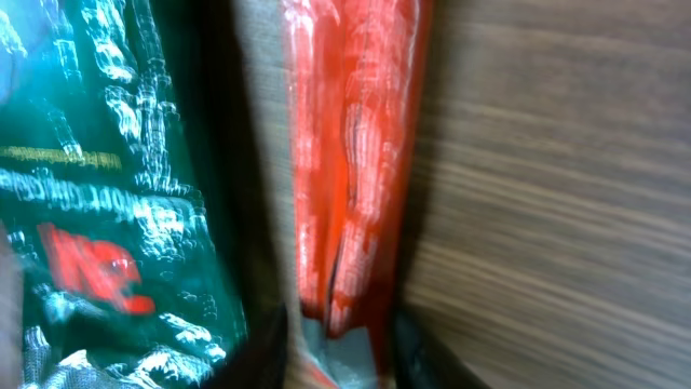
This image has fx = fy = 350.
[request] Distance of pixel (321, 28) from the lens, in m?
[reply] It's 0.076 metres away.
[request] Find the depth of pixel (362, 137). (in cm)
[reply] Roughly 7.8 centimetres from the viewpoint.
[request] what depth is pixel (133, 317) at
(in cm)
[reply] Roughly 13.1 centimetres.
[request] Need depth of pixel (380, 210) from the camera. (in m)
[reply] It's roughly 0.082 metres from the lens.
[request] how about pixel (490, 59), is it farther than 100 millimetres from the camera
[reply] no
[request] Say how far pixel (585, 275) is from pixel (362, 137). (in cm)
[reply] Around 5.9 centimetres.
